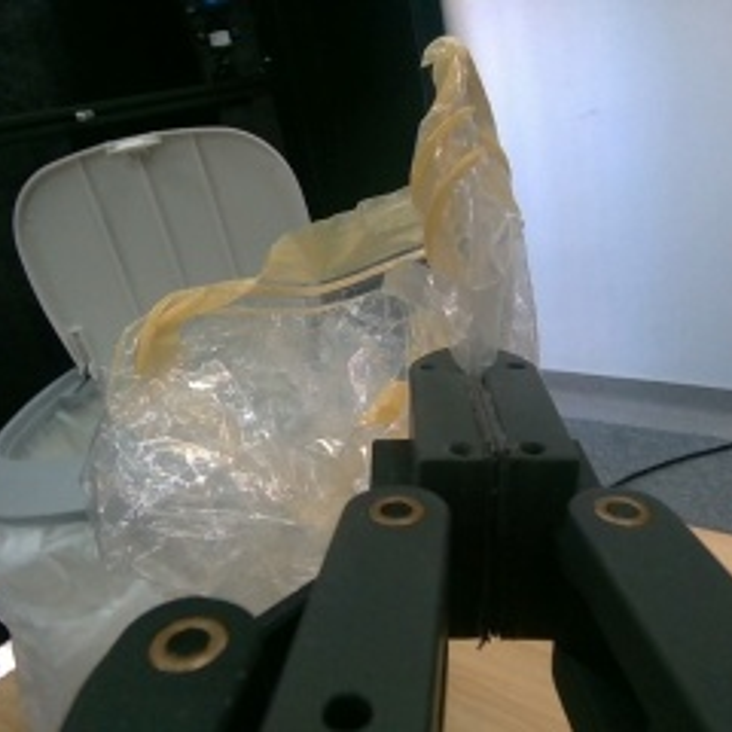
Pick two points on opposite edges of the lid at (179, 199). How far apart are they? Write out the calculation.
Real span ≈ 16.5 cm
Edge pixels: (37, 296), (262, 143)
Apparent span = √((262 - 37)² + (296 - 143)²) = 272 px
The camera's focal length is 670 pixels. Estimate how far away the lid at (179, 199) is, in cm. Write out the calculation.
Depth = focal length × real span / apparent span = 670 × 16.5 / 272 = 40.6 cm
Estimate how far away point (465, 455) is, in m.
0.080
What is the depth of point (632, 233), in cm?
170.8
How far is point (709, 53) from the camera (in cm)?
143.4
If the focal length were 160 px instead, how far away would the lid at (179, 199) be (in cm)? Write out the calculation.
Depth = focal length × real span / apparent span = 160 × 16.5 / 272 = 9.7 cm
